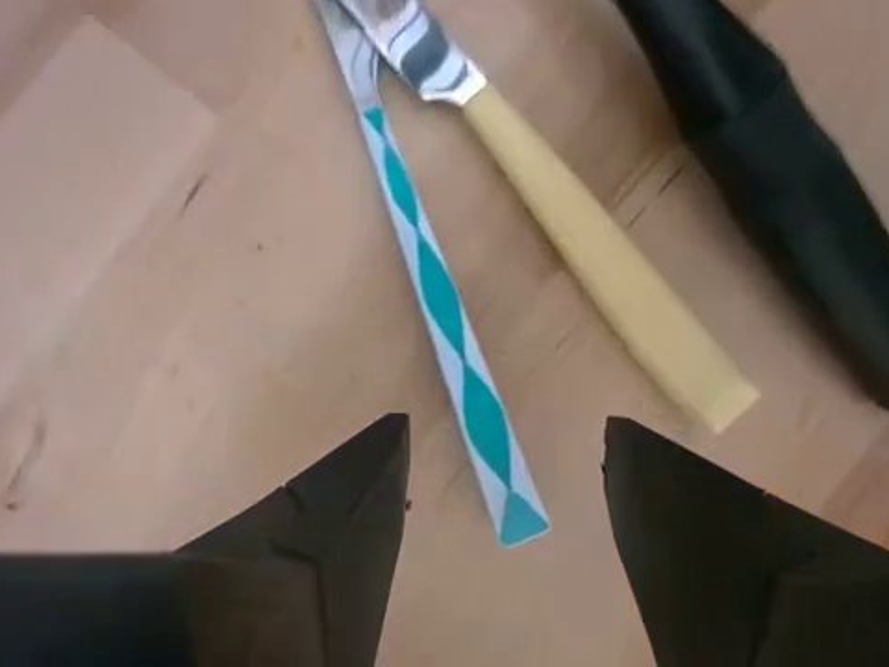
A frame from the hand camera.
Since the yellow handle seen at (604,278) won't move, the teal-and-white stick seen at (438,315) must go to the right in the image to meet it.
Vertical direction of the teal-and-white stick seen at (438,315) from the black ladle handle seen at (799,186) in the frame: down
If the robot picked up the teal-and-white stick seen at (438,315), it would carry it to the black ladle handle seen at (799,186) by moving it to the right in the frame.
